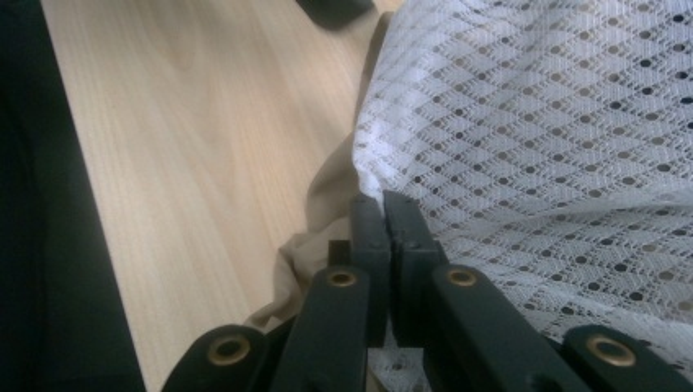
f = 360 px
Compute the depth difference, the spot at pixel (610, 151) minus the spot at pixel (396, 278).
(a) 1.1 inches
(b) 0.5 inches
(c) 4.7 inches
(d) 2.3 inches

(d) 2.3 inches

Who's farther from the camera here, the spot at pixel (31, 320) or the spot at pixel (463, 244)?
(a) the spot at pixel (31, 320)
(b) the spot at pixel (463, 244)

(a) the spot at pixel (31, 320)

I wonder if the spot at pixel (510, 319) is further away from the camera than the spot at pixel (144, 371).
(a) Yes
(b) No

(b) No

How far does the camera sit from the beige cloth at (326, 196)?
(a) 3.5 inches
(b) 1.8 inches
(c) 6.8 inches
(d) 13.4 inches

(c) 6.8 inches

Estimate the distance from the camera to the spot at pixel (92, 28).
(a) 7.9 inches
(b) 3.9 inches
(c) 1.9 inches

(a) 7.9 inches

Distance between the spot at pixel (31, 320) and the spot at pixel (510, 319) please
(a) 4.8 inches
(b) 16.5 inches
(c) 10.9 inches
(d) 7.2 inches

(c) 10.9 inches

